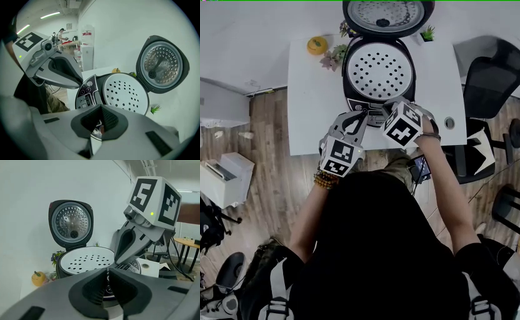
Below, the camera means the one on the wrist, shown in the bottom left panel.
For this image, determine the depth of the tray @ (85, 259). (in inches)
13.6 in
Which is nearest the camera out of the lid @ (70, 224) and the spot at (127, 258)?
the spot at (127, 258)
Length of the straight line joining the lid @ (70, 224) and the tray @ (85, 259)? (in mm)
204 mm
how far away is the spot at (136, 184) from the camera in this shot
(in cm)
8.1 cm
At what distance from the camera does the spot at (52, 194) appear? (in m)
0.363 m
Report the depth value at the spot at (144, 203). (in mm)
71 mm
